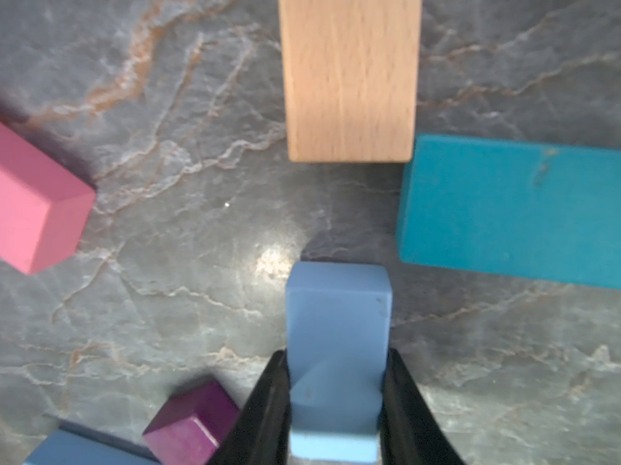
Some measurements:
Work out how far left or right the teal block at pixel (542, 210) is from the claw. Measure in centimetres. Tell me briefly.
Should be 5 cm right.
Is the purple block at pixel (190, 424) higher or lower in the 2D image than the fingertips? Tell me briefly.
The purple block at pixel (190, 424) is lower in the 2D image.
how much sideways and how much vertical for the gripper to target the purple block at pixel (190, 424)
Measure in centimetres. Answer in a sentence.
Move the gripper 5 cm left and 2 cm down.
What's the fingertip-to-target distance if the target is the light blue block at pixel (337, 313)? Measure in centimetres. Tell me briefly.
Looks like 3 cm.
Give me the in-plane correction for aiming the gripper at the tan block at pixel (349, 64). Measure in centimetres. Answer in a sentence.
The offset is 0 cm right and 9 cm up.
